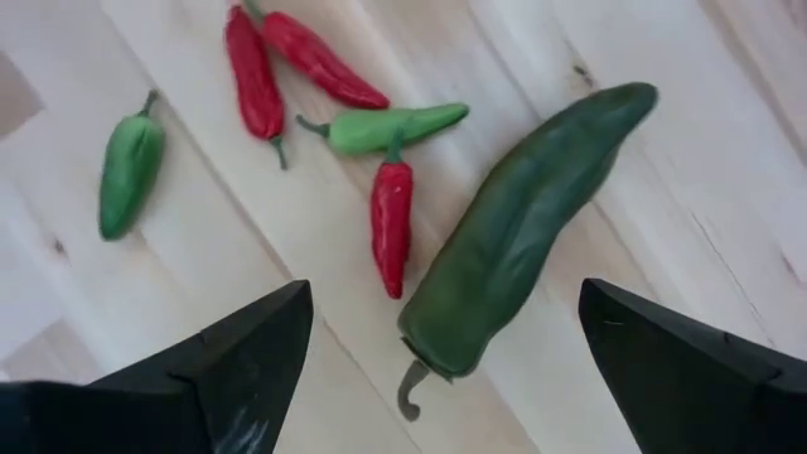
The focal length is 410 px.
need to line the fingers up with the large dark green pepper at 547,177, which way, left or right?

right

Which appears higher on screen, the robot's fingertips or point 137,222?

point 137,222

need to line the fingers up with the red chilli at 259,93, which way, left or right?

left

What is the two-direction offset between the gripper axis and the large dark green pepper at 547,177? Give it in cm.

right: 3.7, up: 2.3

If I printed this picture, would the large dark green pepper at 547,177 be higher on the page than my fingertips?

yes

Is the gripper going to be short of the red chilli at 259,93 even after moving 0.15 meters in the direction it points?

no

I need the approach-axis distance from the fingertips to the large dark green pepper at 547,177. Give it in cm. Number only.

4.5

